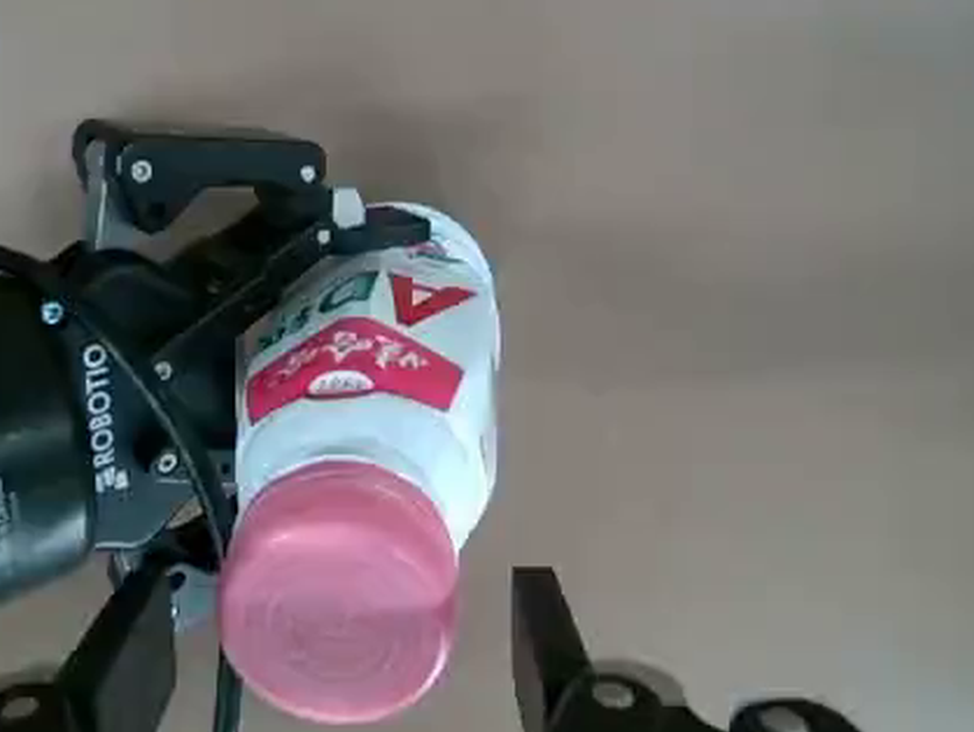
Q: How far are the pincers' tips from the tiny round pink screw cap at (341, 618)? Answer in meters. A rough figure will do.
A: 0.01 meters.
